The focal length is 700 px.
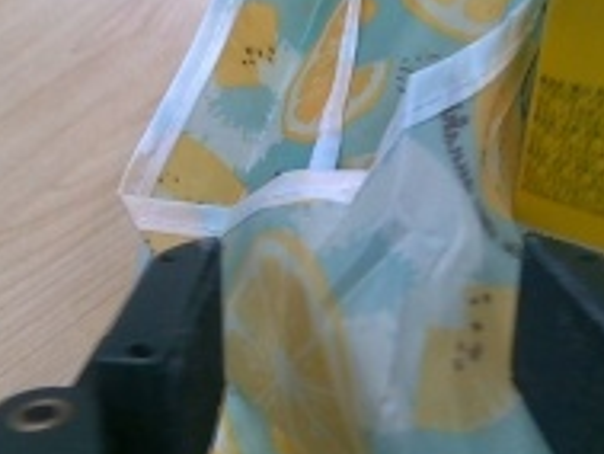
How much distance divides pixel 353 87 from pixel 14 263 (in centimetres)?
11.5

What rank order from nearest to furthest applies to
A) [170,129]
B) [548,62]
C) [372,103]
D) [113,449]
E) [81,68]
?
[113,449] → [548,62] → [372,103] → [170,129] → [81,68]

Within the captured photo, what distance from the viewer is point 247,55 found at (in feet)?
0.747

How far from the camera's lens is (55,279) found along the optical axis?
20.4cm

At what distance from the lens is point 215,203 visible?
205 millimetres

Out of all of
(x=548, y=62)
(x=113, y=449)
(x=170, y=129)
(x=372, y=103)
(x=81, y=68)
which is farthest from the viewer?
(x=81, y=68)

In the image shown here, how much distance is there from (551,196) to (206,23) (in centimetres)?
13.8

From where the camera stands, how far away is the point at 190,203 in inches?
8.03

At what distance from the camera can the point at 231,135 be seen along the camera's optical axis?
217 millimetres

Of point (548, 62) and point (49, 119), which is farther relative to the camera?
point (49, 119)

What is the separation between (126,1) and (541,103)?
189 millimetres

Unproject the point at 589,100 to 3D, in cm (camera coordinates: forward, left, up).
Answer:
(12.3, -5.1, 2.2)

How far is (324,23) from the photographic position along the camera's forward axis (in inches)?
9.01

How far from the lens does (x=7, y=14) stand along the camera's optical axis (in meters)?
0.276

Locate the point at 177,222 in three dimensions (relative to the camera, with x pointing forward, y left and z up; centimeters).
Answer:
(20.0, 3.6, 0.1)

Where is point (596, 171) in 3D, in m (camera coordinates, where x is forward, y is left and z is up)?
(0.135, -0.057, 0.011)

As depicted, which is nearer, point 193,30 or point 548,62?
point 548,62

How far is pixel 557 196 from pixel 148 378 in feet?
0.340

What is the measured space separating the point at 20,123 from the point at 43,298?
73mm

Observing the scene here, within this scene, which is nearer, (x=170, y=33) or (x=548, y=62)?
(x=548, y=62)

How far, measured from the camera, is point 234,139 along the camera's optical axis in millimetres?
217

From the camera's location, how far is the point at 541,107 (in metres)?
0.129

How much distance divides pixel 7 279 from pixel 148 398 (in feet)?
0.498
